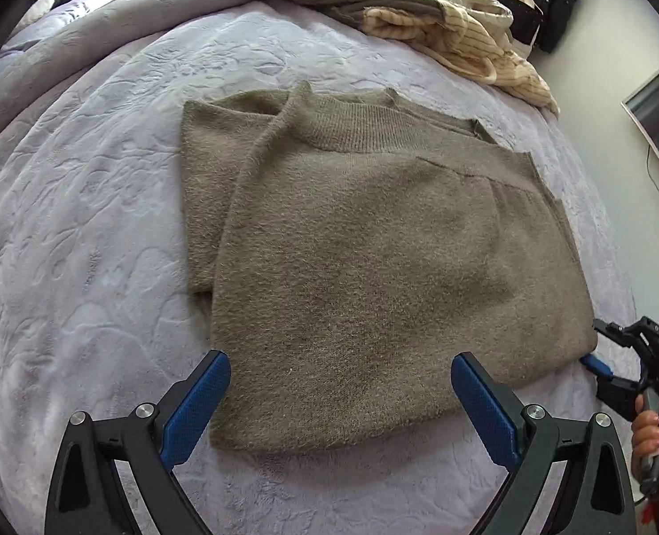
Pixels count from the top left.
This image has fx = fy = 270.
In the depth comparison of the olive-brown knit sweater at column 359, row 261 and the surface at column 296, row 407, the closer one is the surface at column 296, row 407.
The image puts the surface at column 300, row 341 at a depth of 5.5 inches.
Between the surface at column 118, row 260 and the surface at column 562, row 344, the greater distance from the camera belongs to the surface at column 562, row 344.
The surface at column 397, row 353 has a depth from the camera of 5.8 inches.
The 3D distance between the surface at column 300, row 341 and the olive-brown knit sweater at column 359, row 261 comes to 2.3 inches.
